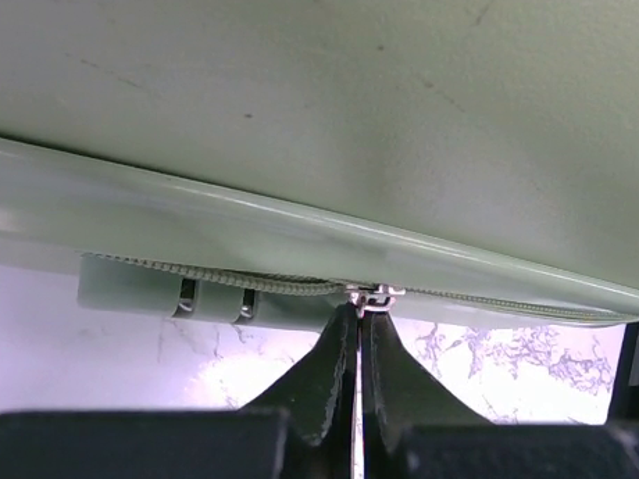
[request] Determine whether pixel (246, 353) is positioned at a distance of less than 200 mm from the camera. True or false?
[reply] False.
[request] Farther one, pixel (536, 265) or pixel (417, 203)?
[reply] Pixel (536, 265).
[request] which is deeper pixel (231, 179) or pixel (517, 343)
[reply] Pixel (517, 343) is the farther one.
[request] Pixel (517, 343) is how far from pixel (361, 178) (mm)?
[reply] It's about 257 mm.
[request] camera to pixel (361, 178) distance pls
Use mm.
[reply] Somewhere near 88 mm.
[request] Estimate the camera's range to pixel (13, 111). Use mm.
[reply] The camera is 76 mm from pixel (13, 111).
